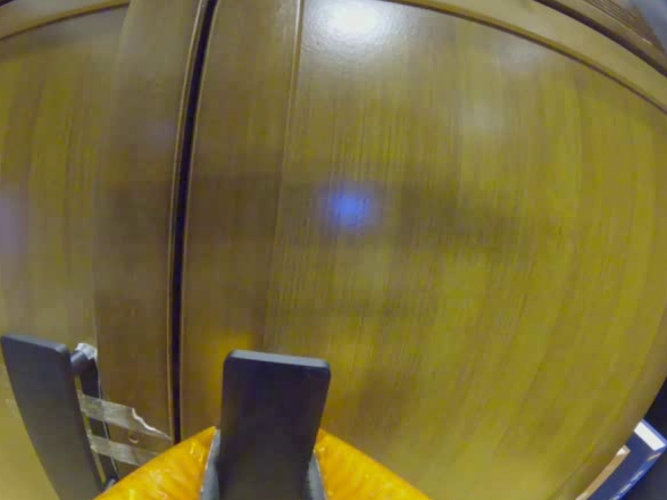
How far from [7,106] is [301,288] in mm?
160

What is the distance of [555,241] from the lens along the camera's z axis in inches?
5.05

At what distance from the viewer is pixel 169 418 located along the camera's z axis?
13.3 cm

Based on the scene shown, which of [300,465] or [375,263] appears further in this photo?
[375,263]

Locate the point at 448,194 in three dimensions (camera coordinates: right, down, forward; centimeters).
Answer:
(4.0, -2.2, 12.2)

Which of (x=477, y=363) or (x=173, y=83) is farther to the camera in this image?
(x=477, y=363)

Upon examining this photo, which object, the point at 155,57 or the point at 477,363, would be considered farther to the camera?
the point at 477,363

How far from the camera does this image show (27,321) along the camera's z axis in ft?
0.395

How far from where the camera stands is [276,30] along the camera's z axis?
107 mm

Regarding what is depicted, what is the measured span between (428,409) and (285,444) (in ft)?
0.230

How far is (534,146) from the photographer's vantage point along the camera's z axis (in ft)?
0.395

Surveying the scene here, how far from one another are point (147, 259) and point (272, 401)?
7.4 centimetres

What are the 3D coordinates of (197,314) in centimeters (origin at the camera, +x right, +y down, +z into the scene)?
(-4.9, 2.6, 12.4)

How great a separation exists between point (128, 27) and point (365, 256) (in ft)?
0.447

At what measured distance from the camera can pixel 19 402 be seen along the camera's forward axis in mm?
86

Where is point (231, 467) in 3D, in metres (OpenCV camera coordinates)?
(-0.030, 0.081, 0.096)

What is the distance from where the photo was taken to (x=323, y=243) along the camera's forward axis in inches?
4.82

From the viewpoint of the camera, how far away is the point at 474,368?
0.136 metres

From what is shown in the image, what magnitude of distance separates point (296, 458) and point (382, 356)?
0.175ft

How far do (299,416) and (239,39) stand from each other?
0.142m

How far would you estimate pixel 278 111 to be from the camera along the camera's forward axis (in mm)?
113
